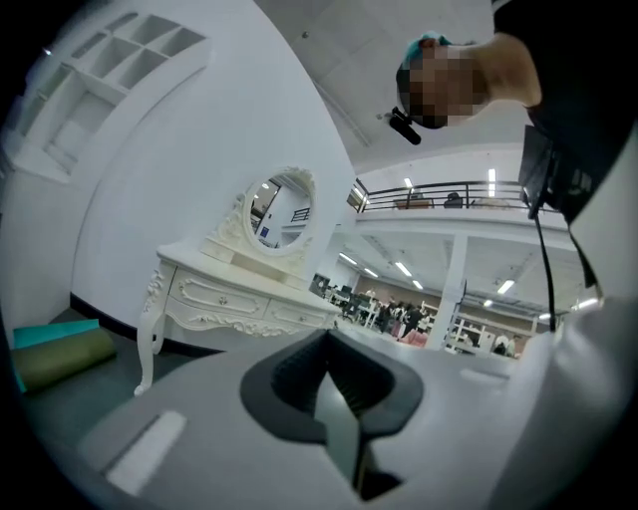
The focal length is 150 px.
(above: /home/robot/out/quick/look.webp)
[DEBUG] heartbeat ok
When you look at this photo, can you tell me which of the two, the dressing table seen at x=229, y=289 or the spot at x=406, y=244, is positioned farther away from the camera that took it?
The spot at x=406, y=244
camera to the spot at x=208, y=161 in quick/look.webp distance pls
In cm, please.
68 cm
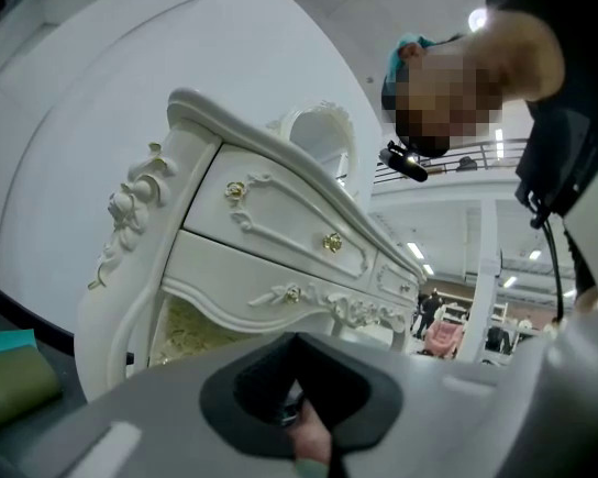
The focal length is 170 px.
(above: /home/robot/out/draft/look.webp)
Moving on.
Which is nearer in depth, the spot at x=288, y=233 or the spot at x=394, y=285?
The spot at x=288, y=233
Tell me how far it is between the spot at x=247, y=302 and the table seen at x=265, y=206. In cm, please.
12 cm
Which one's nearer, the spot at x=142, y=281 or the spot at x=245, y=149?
The spot at x=142, y=281
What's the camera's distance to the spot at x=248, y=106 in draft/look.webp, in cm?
57 cm
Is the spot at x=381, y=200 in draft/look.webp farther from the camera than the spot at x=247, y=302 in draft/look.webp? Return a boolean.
True
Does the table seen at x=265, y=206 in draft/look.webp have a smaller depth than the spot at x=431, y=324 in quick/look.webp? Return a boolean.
True
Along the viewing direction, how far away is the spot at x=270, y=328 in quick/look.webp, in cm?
66 cm
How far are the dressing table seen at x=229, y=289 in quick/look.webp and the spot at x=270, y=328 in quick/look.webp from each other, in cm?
28 cm
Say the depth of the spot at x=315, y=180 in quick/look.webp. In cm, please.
116 cm
